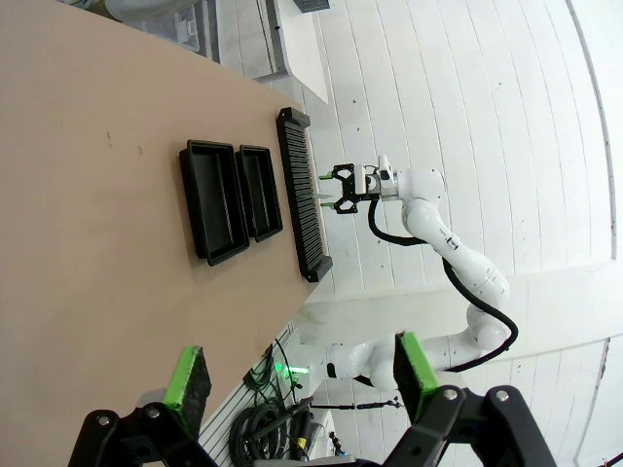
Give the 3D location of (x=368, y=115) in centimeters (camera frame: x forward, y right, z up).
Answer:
(200.4, 34.0, 73.6)

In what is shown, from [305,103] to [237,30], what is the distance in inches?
31.54

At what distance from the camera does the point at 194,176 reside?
49.3 cm

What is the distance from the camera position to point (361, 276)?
7.106 feet

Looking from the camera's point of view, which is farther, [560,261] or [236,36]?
[236,36]

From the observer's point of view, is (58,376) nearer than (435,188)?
Yes

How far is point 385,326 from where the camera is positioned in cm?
210.1

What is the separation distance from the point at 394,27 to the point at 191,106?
1.854m

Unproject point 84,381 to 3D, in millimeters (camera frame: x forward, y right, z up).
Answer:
(289, -234, -148)

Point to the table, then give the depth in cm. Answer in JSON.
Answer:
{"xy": [89, 195], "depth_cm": 33.1}

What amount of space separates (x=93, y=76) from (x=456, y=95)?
1989 mm

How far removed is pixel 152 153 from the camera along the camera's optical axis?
0.438 m

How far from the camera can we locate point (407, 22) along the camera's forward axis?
1.836 metres

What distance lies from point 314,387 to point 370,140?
4.794ft

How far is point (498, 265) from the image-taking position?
193.6cm

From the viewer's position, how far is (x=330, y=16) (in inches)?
76.70

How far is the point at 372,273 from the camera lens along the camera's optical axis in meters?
2.142

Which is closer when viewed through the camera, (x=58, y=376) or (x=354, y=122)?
(x=58, y=376)
